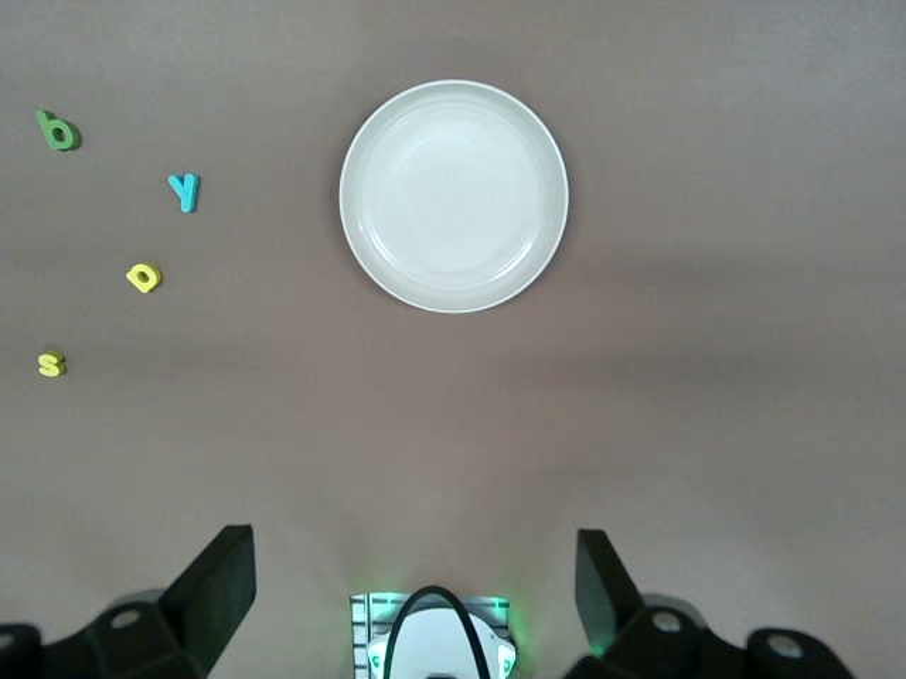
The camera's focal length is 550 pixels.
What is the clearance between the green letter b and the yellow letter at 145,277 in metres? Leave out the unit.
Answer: 0.108
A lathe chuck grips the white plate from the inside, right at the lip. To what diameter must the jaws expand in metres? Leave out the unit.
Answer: 0.187
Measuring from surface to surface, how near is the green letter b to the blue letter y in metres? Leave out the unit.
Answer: 0.078
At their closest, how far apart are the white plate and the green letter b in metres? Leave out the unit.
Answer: 0.231
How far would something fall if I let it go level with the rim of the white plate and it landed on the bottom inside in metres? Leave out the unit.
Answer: 0.020
